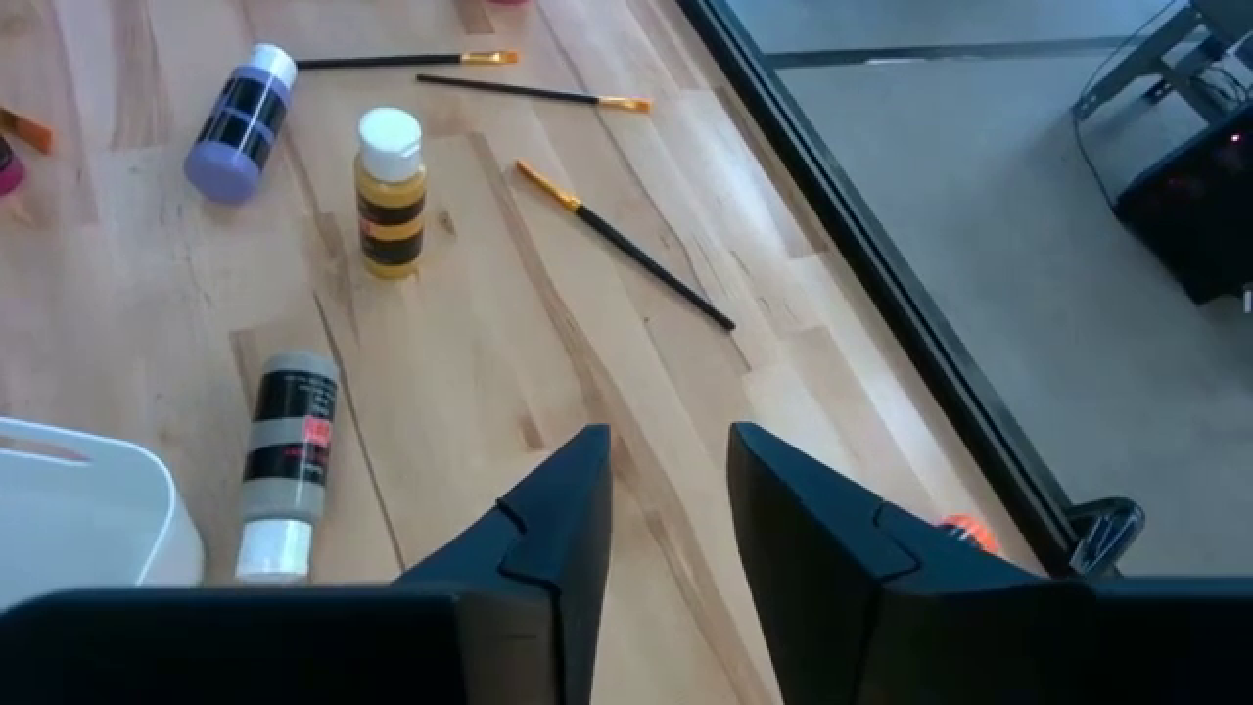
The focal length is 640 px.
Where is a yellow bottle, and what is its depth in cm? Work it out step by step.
Position in the image: (388, 167)
Edges: (357, 192), (425, 192)
Apparent span = 425 − 357 = 68 px
Real span ≈ 3.2 cm
Depth = focal length × real span ÷ apparent span = 640 × 3.2 ÷ 68 = 30.1 cm
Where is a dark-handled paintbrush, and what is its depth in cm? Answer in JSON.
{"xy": [607, 232], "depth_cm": 41.9}
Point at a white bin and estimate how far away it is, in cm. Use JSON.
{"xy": [98, 529], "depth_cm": 26.1}
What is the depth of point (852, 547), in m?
0.07
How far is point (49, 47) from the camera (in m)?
0.36
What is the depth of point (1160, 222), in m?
2.13
